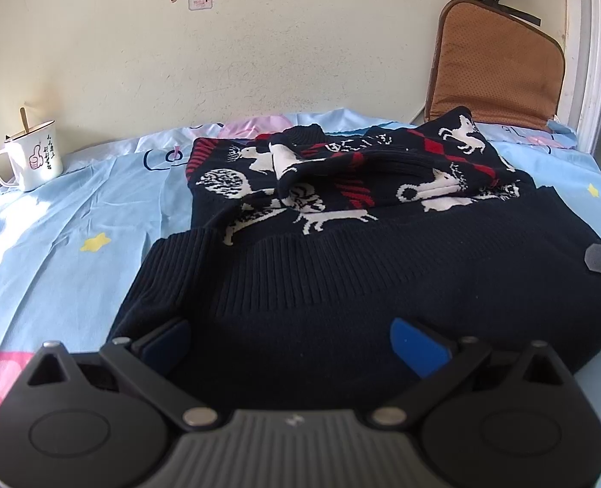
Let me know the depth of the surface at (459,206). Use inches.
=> 9.6 inches from the camera.
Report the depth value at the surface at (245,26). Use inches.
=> The camera is 15.1 inches from the surface at (245,26).
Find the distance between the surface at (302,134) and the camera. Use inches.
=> Roughly 14.6 inches from the viewpoint.
